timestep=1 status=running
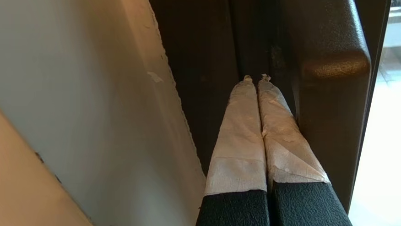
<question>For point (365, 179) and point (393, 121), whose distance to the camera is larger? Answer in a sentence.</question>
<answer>Out of point (365, 179) and point (393, 121), the one further from the camera is point (393, 121).</answer>
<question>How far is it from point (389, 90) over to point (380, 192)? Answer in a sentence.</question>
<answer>Point (389, 90) and point (380, 192) sit about 0.64 m from each other.</answer>
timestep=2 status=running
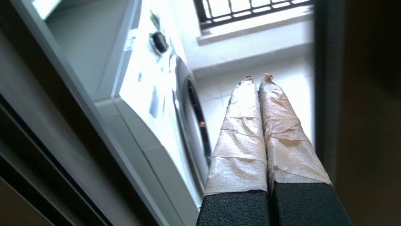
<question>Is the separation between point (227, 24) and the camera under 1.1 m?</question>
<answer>No.</answer>
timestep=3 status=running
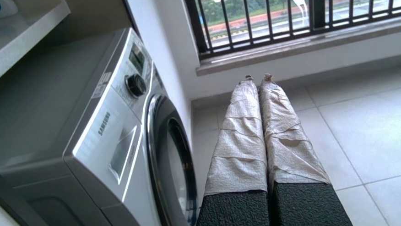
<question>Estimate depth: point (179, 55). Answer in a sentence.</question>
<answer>Point (179, 55) is at a depth of 1.64 m.</answer>
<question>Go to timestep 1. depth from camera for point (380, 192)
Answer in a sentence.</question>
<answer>The picture puts point (380, 192) at a depth of 1.16 m.</answer>
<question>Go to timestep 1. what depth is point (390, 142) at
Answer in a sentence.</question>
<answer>The distance between the lens and point (390, 142) is 1.31 m.</answer>
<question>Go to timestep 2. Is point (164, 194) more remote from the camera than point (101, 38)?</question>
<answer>No.</answer>
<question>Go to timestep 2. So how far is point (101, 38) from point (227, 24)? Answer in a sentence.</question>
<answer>In the real scene, point (101, 38) and point (227, 24) are separated by 1.19 m, point to point.</answer>
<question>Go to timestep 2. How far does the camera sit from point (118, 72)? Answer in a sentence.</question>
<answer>The z-distance from the camera to point (118, 72) is 0.58 m.</answer>
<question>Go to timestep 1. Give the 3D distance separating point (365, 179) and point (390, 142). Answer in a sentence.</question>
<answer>The segment joining point (365, 179) and point (390, 142) has a length of 0.26 m.</answer>
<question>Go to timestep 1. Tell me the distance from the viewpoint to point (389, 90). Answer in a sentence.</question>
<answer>Relative to the camera, point (389, 90) sits at a depth of 1.52 m.</answer>
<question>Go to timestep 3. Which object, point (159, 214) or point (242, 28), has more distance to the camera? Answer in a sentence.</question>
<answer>Given point (159, 214) and point (242, 28), the farther one from the lens is point (242, 28).</answer>
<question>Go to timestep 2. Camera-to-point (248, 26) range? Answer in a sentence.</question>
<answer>Point (248, 26) sits 1.78 m from the camera.</answer>
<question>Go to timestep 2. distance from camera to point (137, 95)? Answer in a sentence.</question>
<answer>The estimated depth of point (137, 95) from the camera is 0.55 m.</answer>
